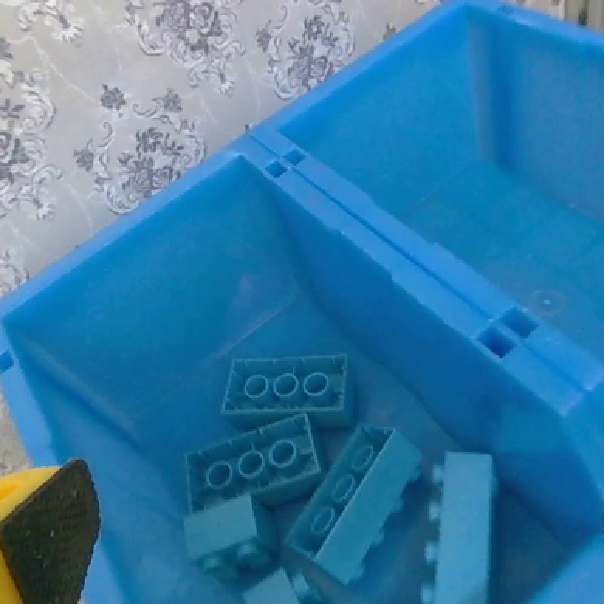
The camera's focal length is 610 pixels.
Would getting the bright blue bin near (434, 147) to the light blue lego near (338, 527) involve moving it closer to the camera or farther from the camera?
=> closer
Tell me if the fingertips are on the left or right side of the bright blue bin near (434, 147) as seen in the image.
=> left
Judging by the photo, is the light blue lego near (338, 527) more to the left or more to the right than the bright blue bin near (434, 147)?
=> left
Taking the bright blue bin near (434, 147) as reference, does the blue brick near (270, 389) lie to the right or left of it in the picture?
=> left
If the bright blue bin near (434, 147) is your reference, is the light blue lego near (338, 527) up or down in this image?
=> down
